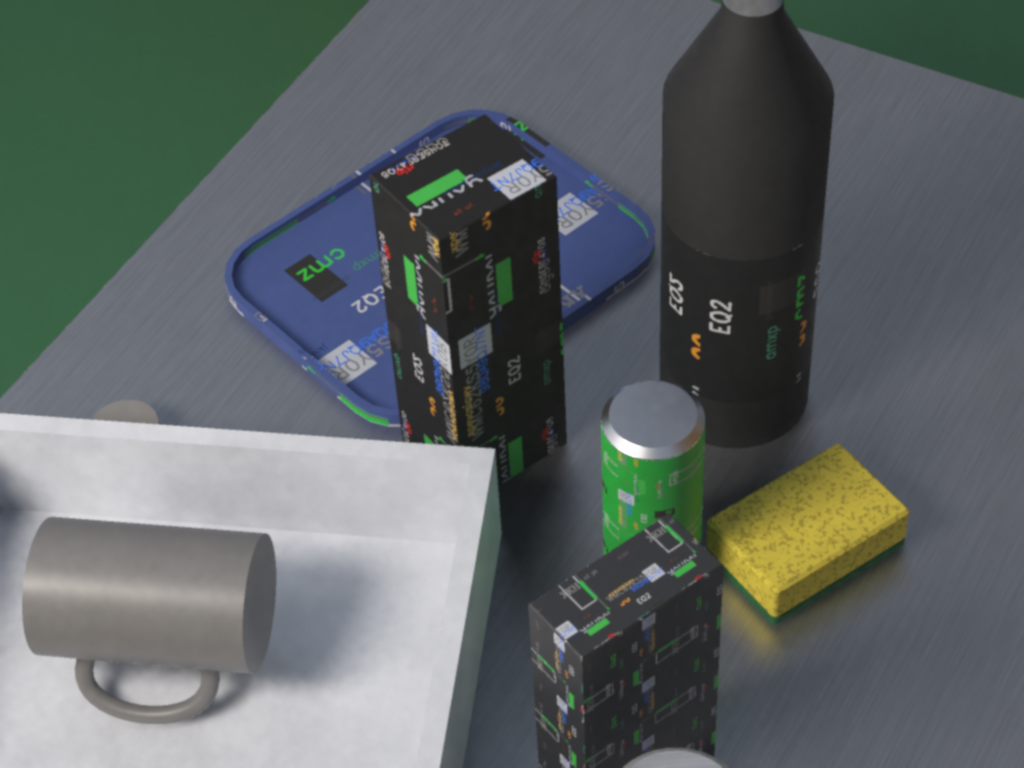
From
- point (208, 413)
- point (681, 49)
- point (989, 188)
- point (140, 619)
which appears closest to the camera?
point (140, 619)

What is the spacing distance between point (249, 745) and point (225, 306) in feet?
1.062

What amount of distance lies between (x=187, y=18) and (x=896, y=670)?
1634mm

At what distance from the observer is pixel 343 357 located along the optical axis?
132.8 centimetres

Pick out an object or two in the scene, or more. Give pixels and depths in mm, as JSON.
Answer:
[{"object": "sponge", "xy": [807, 533], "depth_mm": 1189}, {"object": "box", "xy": [474, 295], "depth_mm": 1137}]

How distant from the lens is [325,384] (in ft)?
4.313

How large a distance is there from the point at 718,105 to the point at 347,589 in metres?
0.340

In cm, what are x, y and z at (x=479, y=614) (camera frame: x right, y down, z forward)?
(-1.7, 12.2, 116.4)

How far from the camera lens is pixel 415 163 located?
112.9 centimetres

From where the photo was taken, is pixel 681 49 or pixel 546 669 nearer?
pixel 546 669

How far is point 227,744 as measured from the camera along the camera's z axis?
45.29 inches

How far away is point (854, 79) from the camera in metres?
1.480

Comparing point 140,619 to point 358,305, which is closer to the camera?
point 140,619

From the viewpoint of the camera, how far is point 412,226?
43.73 inches

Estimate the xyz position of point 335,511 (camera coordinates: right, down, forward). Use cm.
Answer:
(-9.8, 7.1, 122.3)

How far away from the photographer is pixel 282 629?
1197 millimetres

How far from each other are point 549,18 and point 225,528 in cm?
48.5

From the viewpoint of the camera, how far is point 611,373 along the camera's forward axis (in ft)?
4.312
